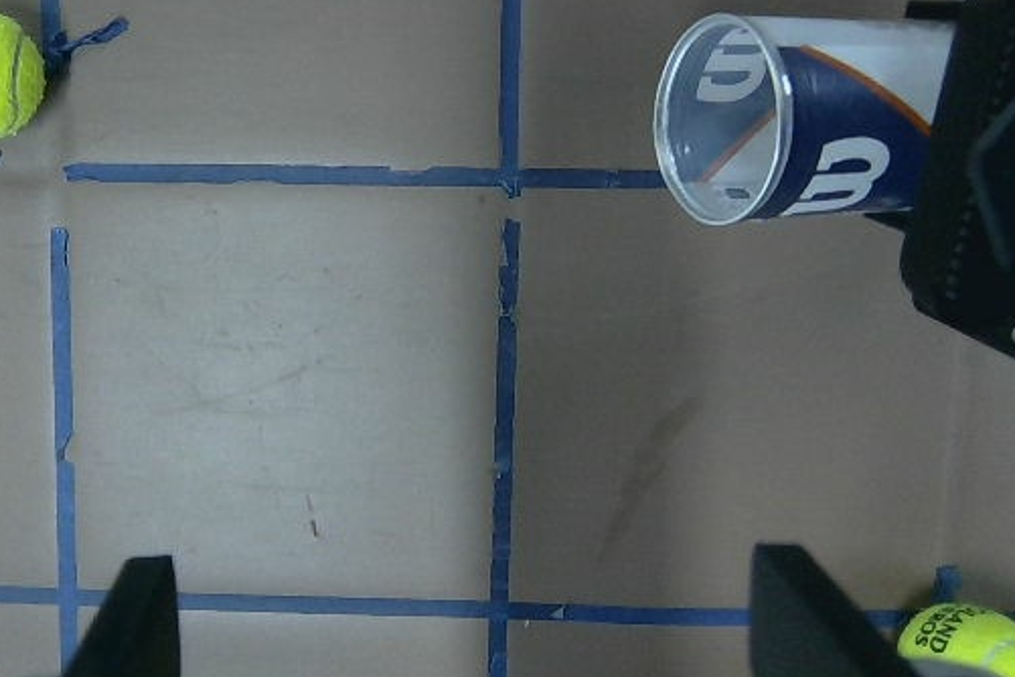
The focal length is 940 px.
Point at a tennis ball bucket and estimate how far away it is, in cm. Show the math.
Location: (787, 114)
Opposite edges: (798, 214), (805, 20)
Span in the image = √((805 - 798)² + (214 - 20)²) = 194 px
Actual span ≈ 6.7 cm
Distance from the camera = focal length × actual span / span in the image = 940 × 6.7 / 194 = 32.5 cm
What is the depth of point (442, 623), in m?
0.52
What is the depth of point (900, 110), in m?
0.32
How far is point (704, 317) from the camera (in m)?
0.49
